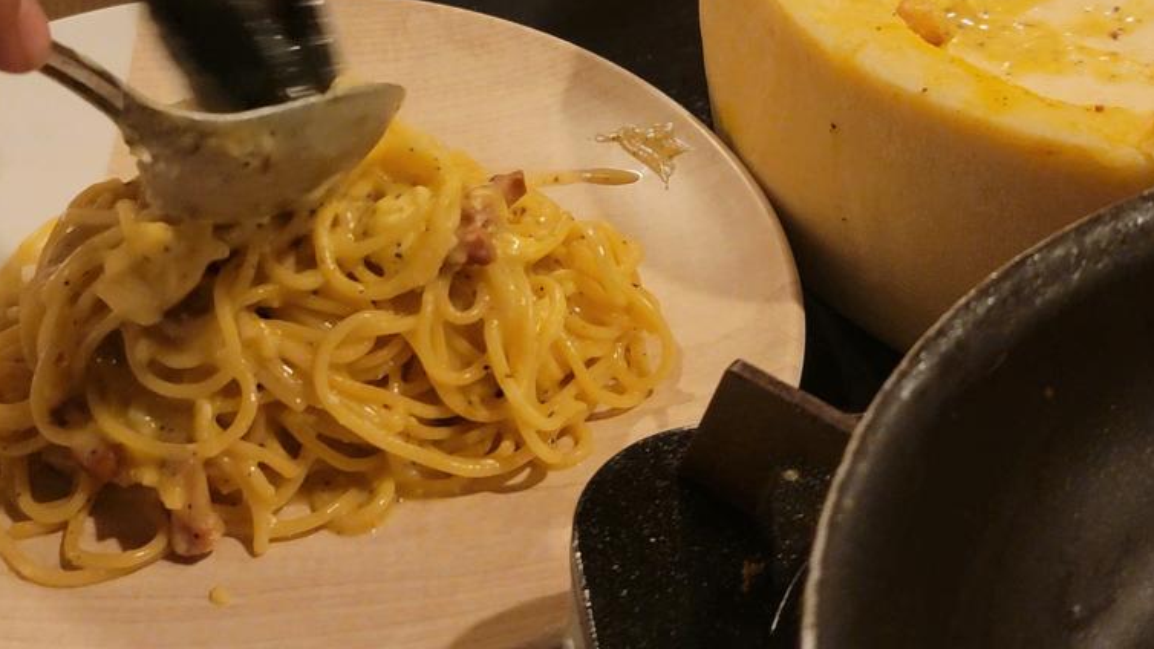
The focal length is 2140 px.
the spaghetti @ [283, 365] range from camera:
634mm
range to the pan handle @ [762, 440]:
447mm
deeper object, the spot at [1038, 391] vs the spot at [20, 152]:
The spot at [20, 152]
